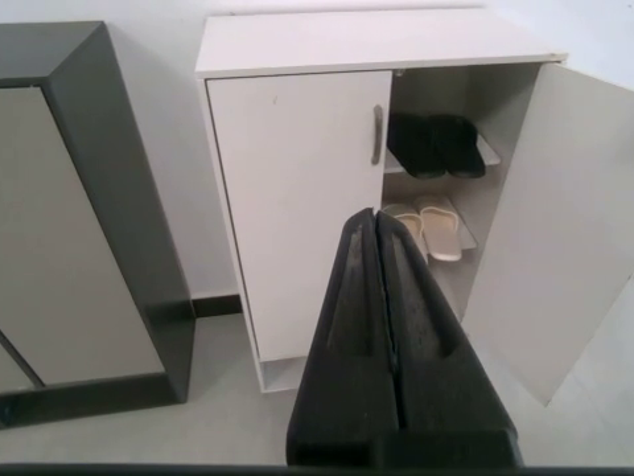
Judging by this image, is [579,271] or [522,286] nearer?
[579,271]

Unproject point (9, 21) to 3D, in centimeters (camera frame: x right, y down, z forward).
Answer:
(-49.9, -35.1, 73.8)

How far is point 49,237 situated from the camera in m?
0.681

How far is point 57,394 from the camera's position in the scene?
956 mm

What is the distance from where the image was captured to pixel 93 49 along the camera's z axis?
2.255 feet

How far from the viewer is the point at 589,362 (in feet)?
3.516

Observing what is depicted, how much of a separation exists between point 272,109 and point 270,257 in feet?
0.885

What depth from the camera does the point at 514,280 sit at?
0.777 meters

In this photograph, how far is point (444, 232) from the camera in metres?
0.903

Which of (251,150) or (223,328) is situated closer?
(251,150)

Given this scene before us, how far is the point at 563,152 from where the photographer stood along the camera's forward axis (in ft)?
2.013

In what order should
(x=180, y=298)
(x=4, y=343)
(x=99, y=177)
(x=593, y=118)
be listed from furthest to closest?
(x=180, y=298) → (x=4, y=343) → (x=99, y=177) → (x=593, y=118)

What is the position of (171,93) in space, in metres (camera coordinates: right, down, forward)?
(-0.274, -0.271, 0.837)

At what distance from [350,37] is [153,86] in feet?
1.290

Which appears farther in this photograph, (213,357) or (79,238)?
(213,357)

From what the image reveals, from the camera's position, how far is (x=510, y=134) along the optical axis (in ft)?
2.326

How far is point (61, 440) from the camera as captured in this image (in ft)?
3.197

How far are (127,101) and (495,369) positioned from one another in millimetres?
1001

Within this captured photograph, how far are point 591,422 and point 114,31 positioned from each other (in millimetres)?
1274

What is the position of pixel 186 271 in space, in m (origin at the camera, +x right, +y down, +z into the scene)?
(-0.330, 0.086, 1.121)

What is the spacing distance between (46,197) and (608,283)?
806 millimetres

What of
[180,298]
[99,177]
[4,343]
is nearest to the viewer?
[99,177]

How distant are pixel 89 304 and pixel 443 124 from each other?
0.716m
